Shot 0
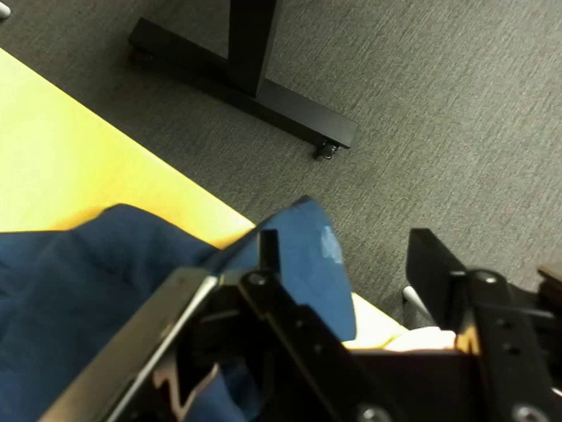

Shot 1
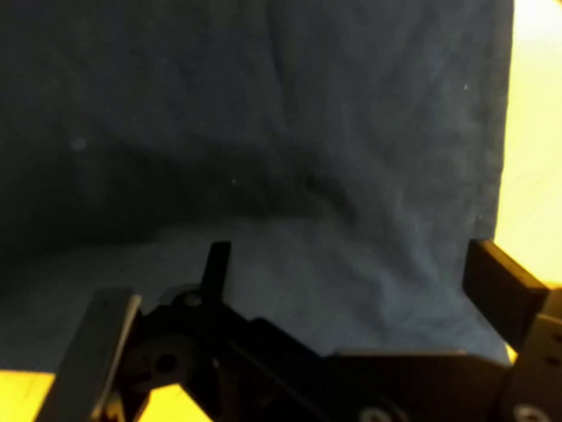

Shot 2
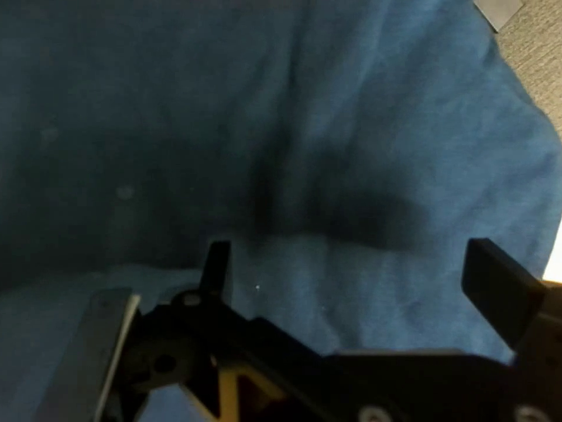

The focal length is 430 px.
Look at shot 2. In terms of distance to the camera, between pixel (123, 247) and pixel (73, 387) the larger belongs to pixel (123, 247).
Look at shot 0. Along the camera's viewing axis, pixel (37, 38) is 110 cm out.
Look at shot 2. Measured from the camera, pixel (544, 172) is 18 cm away.
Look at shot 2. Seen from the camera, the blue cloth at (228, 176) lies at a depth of 16 cm.
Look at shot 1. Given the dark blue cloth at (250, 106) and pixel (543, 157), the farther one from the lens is pixel (543, 157).
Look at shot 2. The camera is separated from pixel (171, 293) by 17 cm.
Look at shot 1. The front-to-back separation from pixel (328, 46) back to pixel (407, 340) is 8 cm.
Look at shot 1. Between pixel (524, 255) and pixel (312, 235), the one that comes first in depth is pixel (312, 235).
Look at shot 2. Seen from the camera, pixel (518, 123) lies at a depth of 17 cm.
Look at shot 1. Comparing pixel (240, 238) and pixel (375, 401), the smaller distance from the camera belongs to pixel (375, 401).
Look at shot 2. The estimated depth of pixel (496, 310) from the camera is 14 cm.
